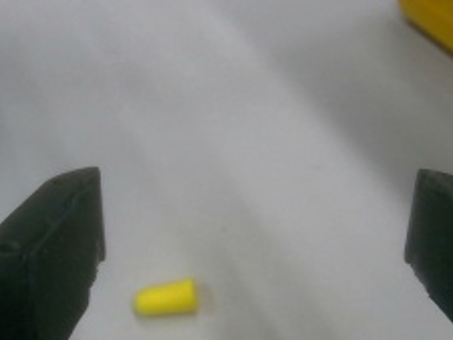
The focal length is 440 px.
From the image, estimate how long the plug at <166, 300> really is.
Answer:
1 inch
how wide is the plug at <166, 300>, more than 0.9 inches?
Answer:
no
How far into the scene is the plug at <166, 300>, counting from the camera?
Answer:
6 inches
